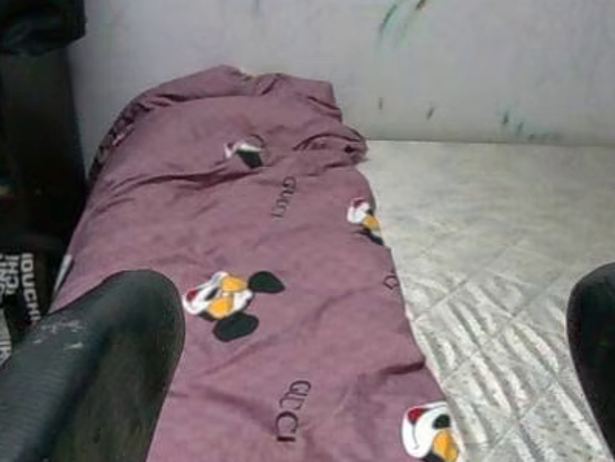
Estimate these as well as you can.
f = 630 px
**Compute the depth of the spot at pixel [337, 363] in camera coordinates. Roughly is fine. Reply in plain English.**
The spot at pixel [337, 363] appears at a camera distance of 67 cm.

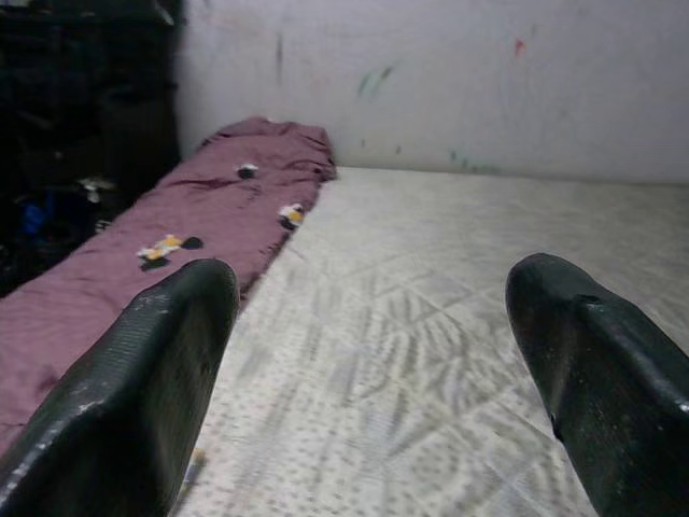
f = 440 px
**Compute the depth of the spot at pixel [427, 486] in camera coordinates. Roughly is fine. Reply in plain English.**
The spot at pixel [427, 486] appears at a camera distance of 48 cm.

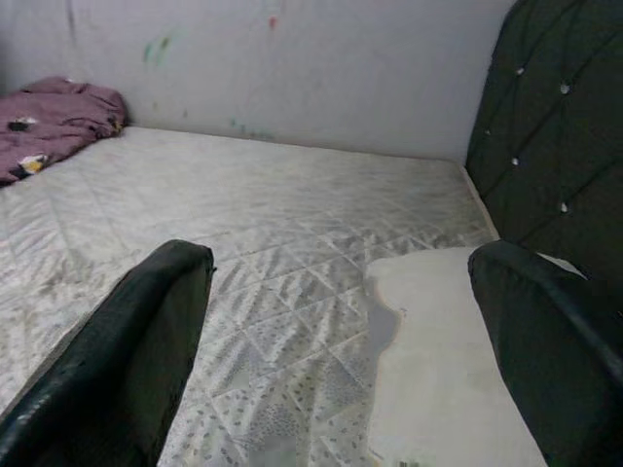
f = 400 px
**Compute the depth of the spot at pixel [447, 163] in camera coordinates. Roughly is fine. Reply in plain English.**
The spot at pixel [447, 163] appears at a camera distance of 129 cm.

